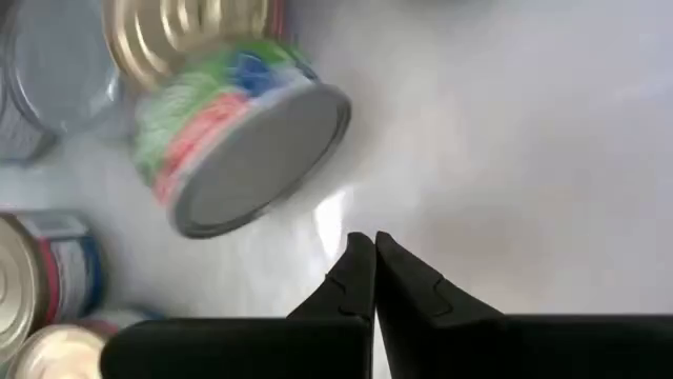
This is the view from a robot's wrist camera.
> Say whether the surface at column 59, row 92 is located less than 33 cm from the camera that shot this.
Yes.
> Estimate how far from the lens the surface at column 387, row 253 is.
9 cm.
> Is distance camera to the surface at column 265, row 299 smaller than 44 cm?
Yes.
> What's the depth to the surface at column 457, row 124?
17 cm.
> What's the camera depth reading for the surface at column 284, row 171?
15 cm.
